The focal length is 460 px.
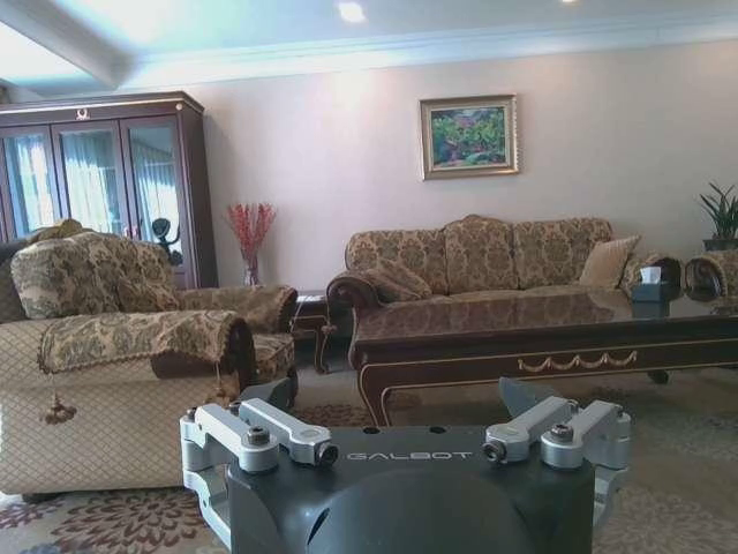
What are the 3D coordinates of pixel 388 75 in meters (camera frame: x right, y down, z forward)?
(0.145, -1.662, 3.606)

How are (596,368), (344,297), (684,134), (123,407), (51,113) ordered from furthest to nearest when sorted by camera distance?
(684,134) → (51,113) → (344,297) → (596,368) → (123,407)

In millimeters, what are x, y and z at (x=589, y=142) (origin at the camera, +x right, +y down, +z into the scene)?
(1774, -1139, 3631)

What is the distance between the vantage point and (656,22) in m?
3.539

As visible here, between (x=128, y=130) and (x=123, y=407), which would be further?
(x=128, y=130)

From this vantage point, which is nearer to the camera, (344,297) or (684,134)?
(344,297)

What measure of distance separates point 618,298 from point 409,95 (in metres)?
2.311

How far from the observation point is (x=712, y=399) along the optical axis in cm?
211.0

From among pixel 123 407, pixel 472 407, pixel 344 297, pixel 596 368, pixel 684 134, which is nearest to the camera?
pixel 123 407

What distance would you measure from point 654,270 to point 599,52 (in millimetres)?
2473

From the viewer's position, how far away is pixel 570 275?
3.349 meters

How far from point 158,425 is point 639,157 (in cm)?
388.1

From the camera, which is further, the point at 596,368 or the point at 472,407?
the point at 472,407

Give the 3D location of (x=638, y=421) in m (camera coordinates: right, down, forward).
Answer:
(1.157, 0.595, 1.937)

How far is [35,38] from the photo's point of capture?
110.88 inches

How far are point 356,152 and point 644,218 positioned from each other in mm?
2400

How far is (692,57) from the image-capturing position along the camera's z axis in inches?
140.78

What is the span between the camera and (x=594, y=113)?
3.613 metres

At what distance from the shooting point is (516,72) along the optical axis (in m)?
3.595

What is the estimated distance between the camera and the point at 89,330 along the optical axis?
1.425 meters

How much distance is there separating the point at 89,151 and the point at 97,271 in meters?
2.091

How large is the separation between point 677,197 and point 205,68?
3953 mm

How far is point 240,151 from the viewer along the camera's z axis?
3.669m
